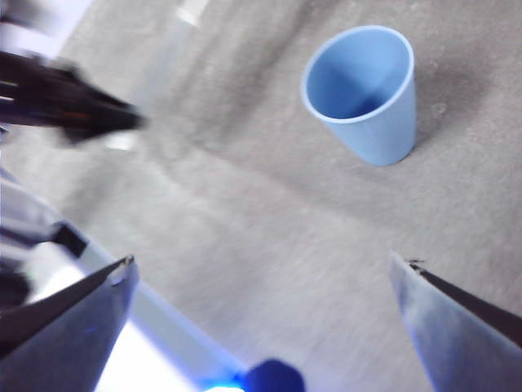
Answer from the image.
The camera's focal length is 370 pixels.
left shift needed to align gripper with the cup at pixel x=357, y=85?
nope
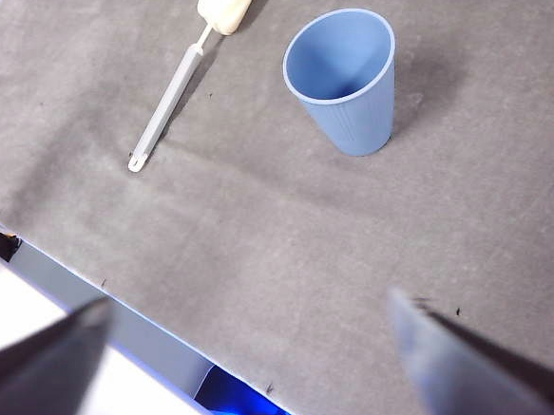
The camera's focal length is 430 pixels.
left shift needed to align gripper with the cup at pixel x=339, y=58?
nope
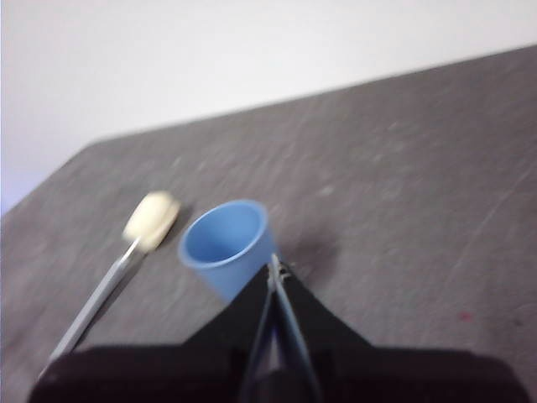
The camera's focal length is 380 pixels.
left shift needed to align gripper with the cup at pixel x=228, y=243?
yep
